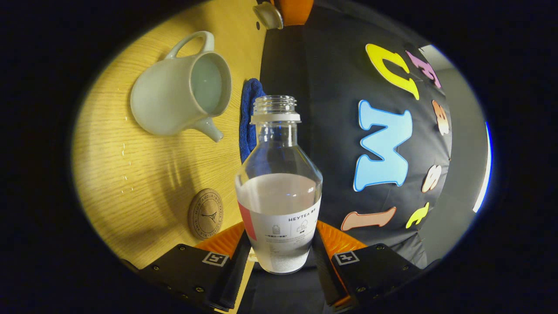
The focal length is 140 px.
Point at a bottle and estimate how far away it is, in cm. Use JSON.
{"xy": [277, 179], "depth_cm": 7.7}
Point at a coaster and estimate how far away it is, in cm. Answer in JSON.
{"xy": [206, 205], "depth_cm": 17.0}
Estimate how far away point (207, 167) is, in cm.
18.6
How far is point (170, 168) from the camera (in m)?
0.111
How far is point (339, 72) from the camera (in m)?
0.347
